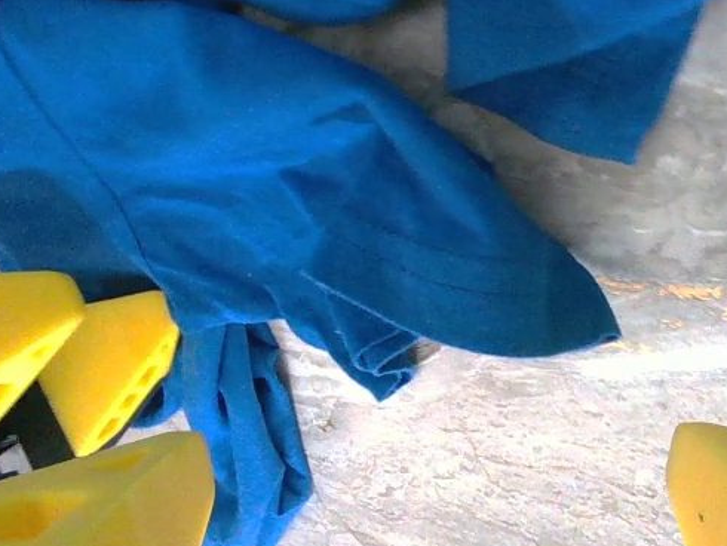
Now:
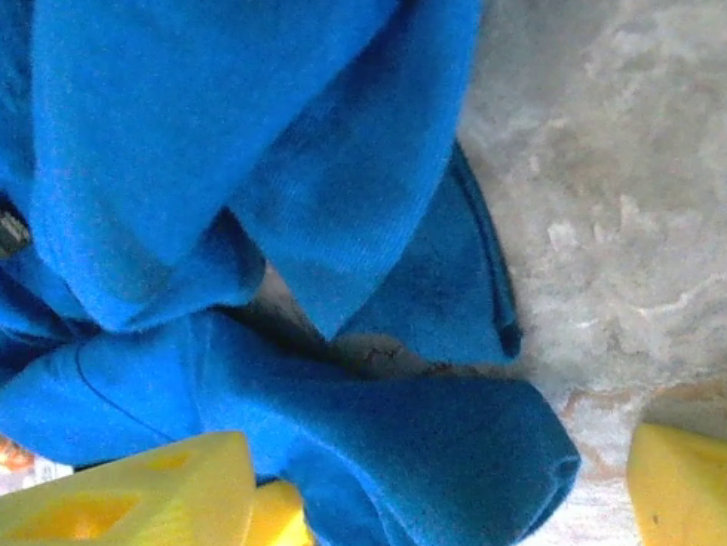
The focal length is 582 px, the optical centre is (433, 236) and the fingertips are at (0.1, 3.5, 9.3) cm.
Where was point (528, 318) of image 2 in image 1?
[594, 215]
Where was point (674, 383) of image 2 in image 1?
[685, 284]
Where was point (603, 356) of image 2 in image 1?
[640, 256]
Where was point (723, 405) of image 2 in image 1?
[712, 305]
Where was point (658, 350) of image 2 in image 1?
[688, 260]
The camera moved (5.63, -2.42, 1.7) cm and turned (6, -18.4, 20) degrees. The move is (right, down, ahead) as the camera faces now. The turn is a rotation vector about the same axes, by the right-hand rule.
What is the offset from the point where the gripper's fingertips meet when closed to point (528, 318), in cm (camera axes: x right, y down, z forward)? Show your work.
Same point in image 1: (594, 215)
Lens distortion: small
Without the rotation = (594, 215) rotated by (-6, 18.4, -20) degrees = (809, 179)
Shift in x = 809 − 528 = 281 px
Pixels from centre = 809 − 433 = 376 px
Depth = (focal length × move right − pixels from centre × move ahead) ÷ shift = (582 × 5.63 − 376 × 1.7) ÷ 281 = (3276.66 − 639.2) ÷ 281 = 2637.46 ÷ 281 = 9.4 cm
Right of the camera = (x − centre x) × depth ÷ focal length = (528 − 433) × 9.4 ÷ 582 = 1.5 cm
Down from the camera = (y − centre y) × depth ÷ focal length = (318 − 236) × 9.4 ÷ 582 = 1.3 cm
Offset = (right, down, depth) − fingertips = (1.5, 1.3, 9.4) − (0.1, 3.5, 9.3) = (1.4, -2.2, 0.1) cm
If I closed now, would that point be between the fingertips? no
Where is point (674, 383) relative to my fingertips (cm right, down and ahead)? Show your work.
Same point in image 1: (685, 284)
Lens distortion: small
Without the rotation = (685, 284) rotated by (-6, 18.4, -20) degrees = (966, 215)
Shift in x = 966 − 674 = 292 px
Pixels from centre = 966 − 433 = 533 px
Depth = (focal length × move right − pixels from centre × move ahead) ÷ shift = (582 × 5.63 − 533 × 1.7) ÷ 292 = (3276.66 − 906.1) ÷ 292 = 2370.56 ÷ 292 = 8.1 cm
Right of the camera = (x − centre x) × depth ÷ focal length = (674 − 433) × 8.1 ÷ 582 = 3.4 cm
Down from the camera = (y − centre y) × depth ÷ focal length = (383 − 236) × 8.1 ÷ 582 = 2.0 cm
Offset = (right, down, depth) − fingertips = (3.4, 2.0, 8.1) − (0.1, 3.5, 9.3) = (3.3, -1.5, -1.2) cm
If I closed now, would that point be between the fingertips? maybe
